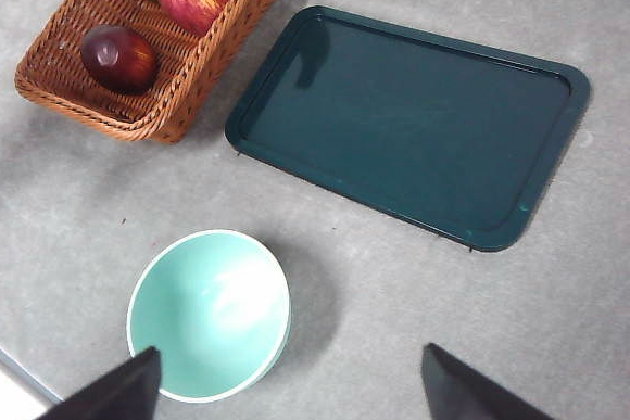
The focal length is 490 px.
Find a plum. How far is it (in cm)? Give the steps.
Position in the image: (121, 59)
Opposite edges: (107, 90), (130, 28)
Apparent size = sqrt((130 - 107)**2 + (90 - 28)**2) = 66 px
Real size ~ 6.1 cm
Distance = focal length * real size / apparent size = 490 * 6.1 / 66 = 45.3 cm
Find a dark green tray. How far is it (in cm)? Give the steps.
Position in the image: (407, 119)
Opposite edges: (268, 53), (555, 172)
Apparent size = sqrt((555 - 268)**2 + (172 - 53)**2) = 311 px
Real size ~ 27.1 cm
Distance = focal length * real size / apparent size = 490 * 27.1 / 311 = 42.7 cm
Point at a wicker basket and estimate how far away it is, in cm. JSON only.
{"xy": [168, 99], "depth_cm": 40.5}
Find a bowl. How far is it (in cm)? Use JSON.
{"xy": [209, 314], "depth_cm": 39.1}
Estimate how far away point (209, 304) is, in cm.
39.2
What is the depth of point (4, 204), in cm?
50.0
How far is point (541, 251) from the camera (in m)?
0.342
